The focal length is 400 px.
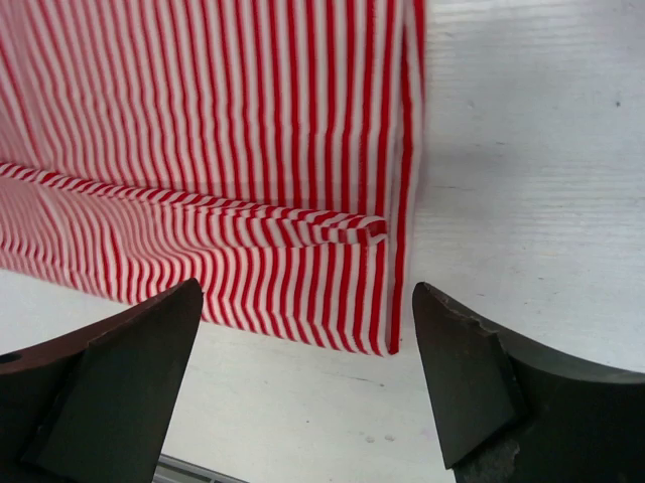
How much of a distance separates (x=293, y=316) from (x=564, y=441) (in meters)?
0.201

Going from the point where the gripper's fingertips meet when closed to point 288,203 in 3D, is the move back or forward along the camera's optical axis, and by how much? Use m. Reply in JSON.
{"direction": "forward", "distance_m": 0.073}

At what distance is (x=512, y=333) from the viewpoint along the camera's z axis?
0.309 ft

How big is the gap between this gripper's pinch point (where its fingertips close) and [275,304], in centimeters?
10.8

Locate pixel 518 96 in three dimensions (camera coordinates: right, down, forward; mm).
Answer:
(81, -63, 162)

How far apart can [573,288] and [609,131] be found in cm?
7.3

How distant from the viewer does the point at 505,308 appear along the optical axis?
20.3 cm

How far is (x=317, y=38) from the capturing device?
0.588ft

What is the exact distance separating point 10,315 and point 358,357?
14.22 inches

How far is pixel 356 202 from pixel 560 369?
14.8 cm

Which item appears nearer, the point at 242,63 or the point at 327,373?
the point at 242,63

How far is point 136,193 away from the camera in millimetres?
258

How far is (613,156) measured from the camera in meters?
0.159

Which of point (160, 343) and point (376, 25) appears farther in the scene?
point (376, 25)

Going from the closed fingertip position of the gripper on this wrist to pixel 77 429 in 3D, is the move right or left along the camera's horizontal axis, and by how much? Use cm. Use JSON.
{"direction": "left", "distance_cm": 4.1}

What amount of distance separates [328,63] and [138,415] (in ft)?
0.526

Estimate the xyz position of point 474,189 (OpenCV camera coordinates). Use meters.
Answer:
(0.071, -0.027, 0.184)

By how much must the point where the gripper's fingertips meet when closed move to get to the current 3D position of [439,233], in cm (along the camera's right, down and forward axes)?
(6.5, -2.3, 4.9)

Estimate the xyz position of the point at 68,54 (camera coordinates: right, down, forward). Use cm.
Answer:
(-15.1, -11.4, 23.1)

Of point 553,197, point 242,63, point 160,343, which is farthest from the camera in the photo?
point 242,63

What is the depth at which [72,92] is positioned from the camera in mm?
241

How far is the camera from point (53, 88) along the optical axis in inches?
9.65

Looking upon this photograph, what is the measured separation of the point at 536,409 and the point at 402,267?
0.492 feet

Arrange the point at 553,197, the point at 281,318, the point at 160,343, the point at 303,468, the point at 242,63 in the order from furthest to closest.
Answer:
the point at 303,468
the point at 281,318
the point at 242,63
the point at 553,197
the point at 160,343

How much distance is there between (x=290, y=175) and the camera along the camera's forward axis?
214 millimetres

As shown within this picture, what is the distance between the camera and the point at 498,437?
0.078 metres

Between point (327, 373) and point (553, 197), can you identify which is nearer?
point (553, 197)
